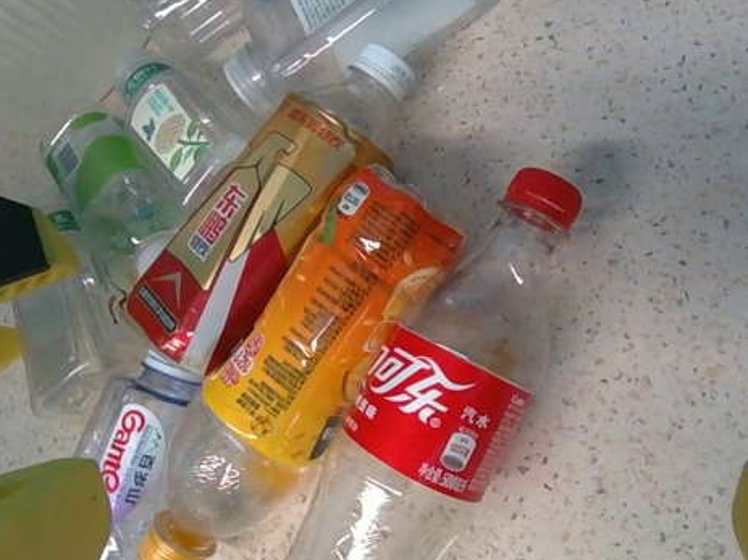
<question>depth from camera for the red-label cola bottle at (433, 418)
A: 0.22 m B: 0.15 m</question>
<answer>A</answer>
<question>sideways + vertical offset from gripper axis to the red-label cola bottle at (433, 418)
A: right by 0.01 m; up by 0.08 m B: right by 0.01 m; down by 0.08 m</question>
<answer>B</answer>
